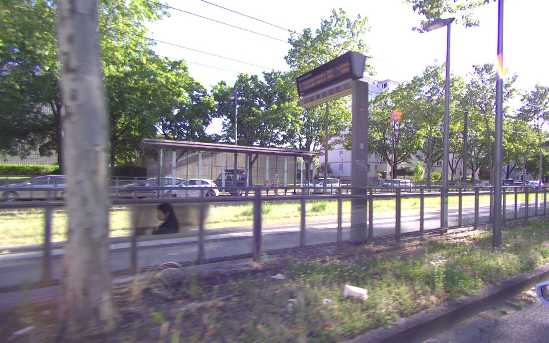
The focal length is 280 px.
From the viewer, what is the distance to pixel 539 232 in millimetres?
6580

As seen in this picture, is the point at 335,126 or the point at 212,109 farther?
the point at 335,126

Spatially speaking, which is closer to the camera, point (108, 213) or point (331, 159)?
point (108, 213)

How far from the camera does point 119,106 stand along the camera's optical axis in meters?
27.0

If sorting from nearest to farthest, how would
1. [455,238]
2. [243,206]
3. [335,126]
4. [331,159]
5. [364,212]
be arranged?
[364,212]
[455,238]
[243,206]
[335,126]
[331,159]

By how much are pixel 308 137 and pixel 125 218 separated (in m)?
34.8

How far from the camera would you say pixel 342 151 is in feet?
194

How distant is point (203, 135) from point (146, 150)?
1025 centimetres

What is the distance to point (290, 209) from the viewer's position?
1026 centimetres

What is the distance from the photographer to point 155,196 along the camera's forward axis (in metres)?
2.96

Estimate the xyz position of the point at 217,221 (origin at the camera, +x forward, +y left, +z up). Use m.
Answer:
(7.83, 1.65, -1.29)

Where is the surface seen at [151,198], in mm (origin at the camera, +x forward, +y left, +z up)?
(2979, 1325, -257)

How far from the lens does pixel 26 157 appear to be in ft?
125

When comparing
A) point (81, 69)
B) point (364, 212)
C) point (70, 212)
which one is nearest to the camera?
point (81, 69)

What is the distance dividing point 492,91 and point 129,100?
25.6 metres

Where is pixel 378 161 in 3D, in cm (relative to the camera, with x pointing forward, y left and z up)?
(5853, -2118, 236)

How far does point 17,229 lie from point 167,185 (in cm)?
581

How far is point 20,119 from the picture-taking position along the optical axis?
2592 centimetres

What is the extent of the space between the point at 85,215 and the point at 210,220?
400 centimetres

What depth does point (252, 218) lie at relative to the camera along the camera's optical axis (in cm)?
865

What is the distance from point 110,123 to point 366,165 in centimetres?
3211

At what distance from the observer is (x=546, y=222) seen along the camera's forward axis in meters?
7.53

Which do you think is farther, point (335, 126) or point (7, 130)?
point (335, 126)
